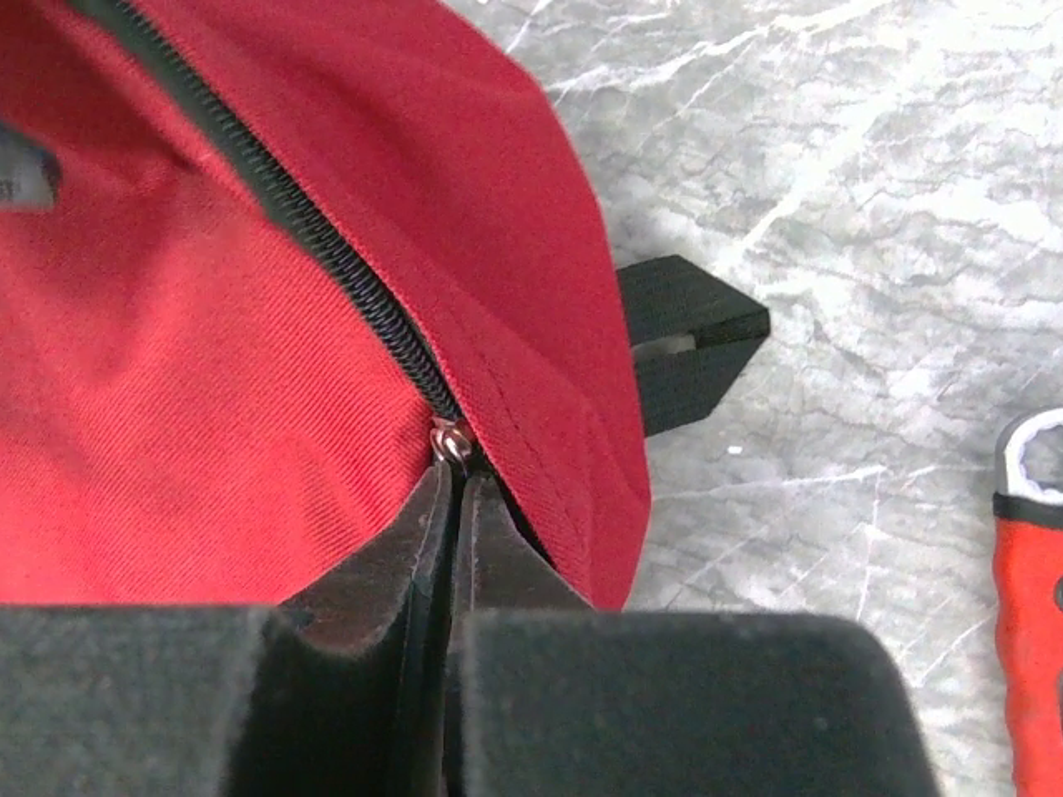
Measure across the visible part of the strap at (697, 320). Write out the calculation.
True size ≈ 5.1 cm
Endpoints: (687, 260), (712, 408)
Apparent size = √((712 − 687)² + (408 − 260)²) = 150 px
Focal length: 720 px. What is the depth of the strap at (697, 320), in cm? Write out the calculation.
Depth = focal length × true size / apparent size = 720 × 5.1 / 150 = 24.5 cm
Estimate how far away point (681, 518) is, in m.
0.255
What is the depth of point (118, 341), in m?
0.190
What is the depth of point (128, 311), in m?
0.188
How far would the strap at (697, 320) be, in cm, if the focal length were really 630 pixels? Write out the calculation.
Depth = focal length × true size / apparent size = 630 × 5.1 / 150 = 21.4 cm
